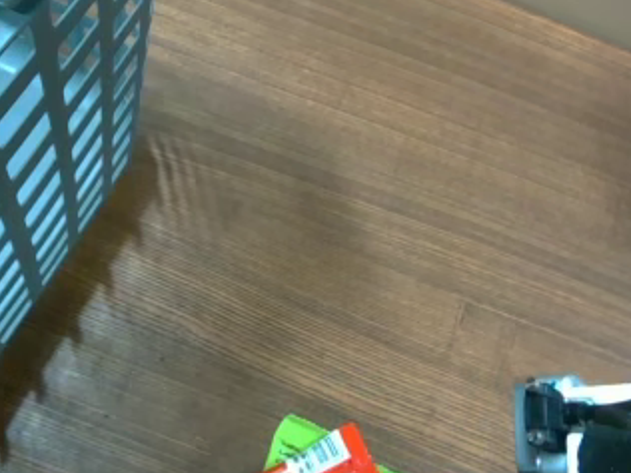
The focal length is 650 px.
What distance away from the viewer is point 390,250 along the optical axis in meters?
0.450

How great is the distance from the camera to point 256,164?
45.6 cm

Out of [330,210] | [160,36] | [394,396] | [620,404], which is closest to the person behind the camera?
[620,404]

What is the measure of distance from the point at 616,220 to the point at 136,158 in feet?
1.160

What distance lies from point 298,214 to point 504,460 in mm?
201

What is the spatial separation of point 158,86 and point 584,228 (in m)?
0.328

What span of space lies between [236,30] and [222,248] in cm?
18.5

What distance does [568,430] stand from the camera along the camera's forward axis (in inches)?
9.63

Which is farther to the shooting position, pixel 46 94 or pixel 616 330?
pixel 616 330

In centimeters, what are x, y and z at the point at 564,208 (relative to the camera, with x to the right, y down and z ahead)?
(18.2, -2.1, 49.4)

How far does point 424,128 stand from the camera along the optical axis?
49.9 cm

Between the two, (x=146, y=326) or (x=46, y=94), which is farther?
(x=146, y=326)

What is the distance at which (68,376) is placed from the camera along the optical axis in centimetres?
37.2

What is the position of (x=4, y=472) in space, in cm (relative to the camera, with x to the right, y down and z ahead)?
(-17.1, 13.0, 34.6)

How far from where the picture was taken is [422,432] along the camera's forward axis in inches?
15.94

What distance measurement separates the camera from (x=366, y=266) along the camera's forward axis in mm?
442

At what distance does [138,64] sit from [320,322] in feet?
0.651

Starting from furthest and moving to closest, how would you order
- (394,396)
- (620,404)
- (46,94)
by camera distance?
(394,396) → (620,404) → (46,94)

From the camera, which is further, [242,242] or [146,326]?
[242,242]

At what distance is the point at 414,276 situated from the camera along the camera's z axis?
0.447 m

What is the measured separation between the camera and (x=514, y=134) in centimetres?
51.3

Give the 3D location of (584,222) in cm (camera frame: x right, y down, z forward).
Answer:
(19.6, -1.1, 49.3)

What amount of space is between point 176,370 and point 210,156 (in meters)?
0.151
